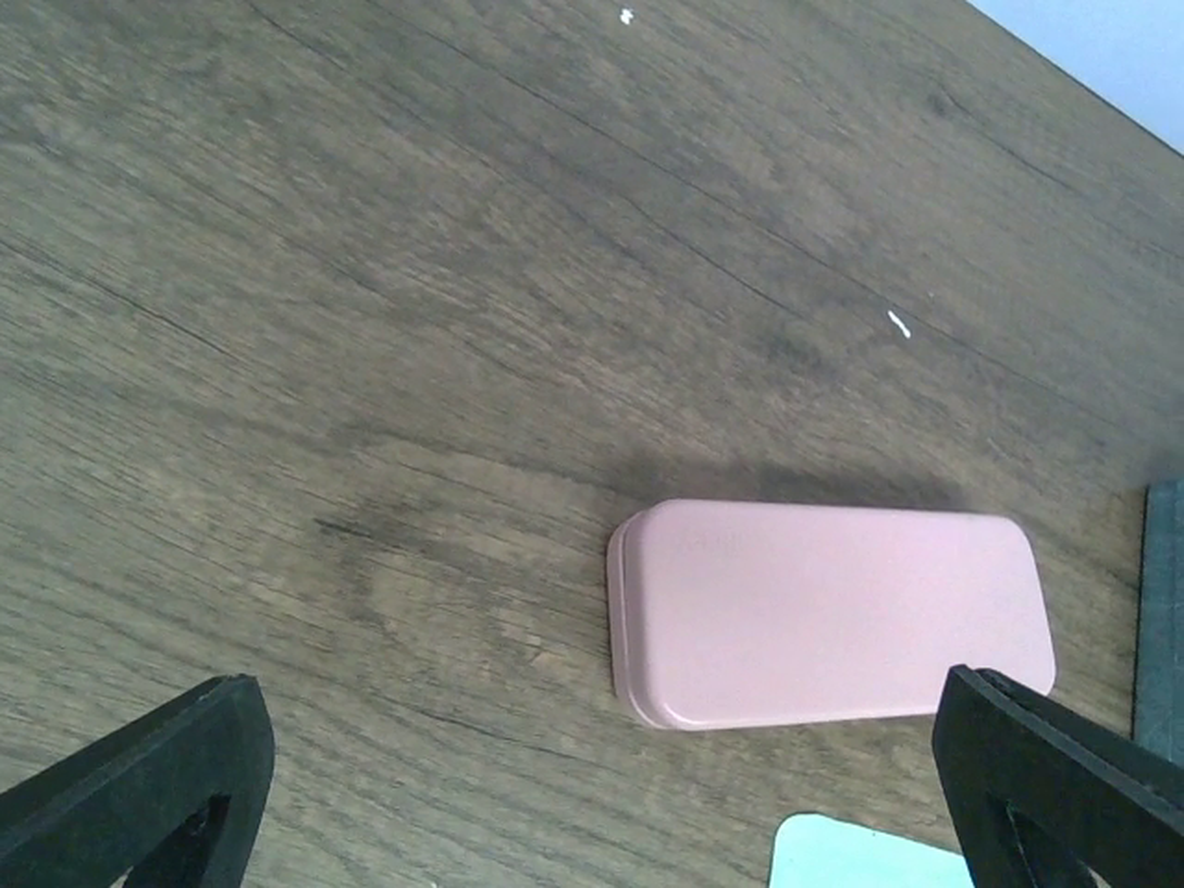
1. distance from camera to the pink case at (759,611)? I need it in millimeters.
224
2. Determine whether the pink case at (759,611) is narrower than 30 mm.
No.
